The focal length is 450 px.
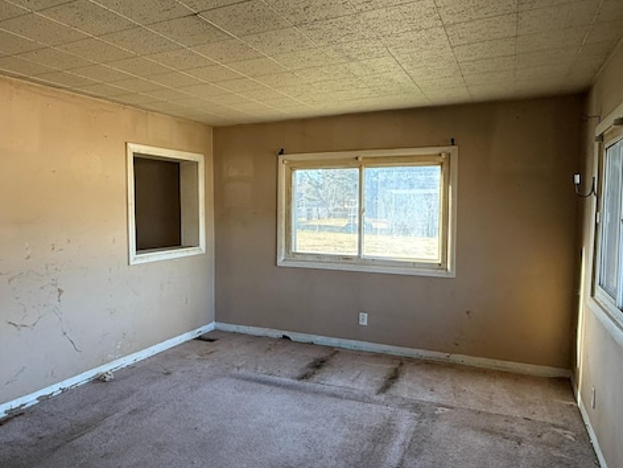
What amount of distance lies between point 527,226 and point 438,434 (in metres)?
2.05

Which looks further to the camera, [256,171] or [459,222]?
[256,171]

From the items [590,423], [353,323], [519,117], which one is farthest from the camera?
[353,323]

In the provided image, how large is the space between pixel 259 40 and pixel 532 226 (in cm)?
289

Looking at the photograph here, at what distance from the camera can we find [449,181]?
432cm

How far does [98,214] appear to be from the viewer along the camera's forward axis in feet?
12.8

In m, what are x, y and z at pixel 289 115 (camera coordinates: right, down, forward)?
(-0.23, -1.23, 4.67)

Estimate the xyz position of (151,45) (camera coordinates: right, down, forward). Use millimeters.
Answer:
(-930, -1088, 2577)

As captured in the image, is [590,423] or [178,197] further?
[178,197]

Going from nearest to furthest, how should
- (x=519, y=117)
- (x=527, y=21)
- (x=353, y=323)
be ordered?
(x=527, y=21) < (x=519, y=117) < (x=353, y=323)

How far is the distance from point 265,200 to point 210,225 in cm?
77

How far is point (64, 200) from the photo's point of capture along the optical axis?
360cm

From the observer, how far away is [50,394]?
349cm

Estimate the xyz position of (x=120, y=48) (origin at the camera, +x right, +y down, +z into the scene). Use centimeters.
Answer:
(-113, -109, 262)

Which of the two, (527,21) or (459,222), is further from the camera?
(459,222)

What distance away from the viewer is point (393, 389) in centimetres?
371

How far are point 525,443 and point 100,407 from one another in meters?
2.96

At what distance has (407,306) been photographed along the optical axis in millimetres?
4513

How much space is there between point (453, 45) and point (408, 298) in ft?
8.33

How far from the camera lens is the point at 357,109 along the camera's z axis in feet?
14.3

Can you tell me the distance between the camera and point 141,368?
4141 mm

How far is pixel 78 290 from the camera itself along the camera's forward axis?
3.74 meters

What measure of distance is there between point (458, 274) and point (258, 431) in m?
2.37
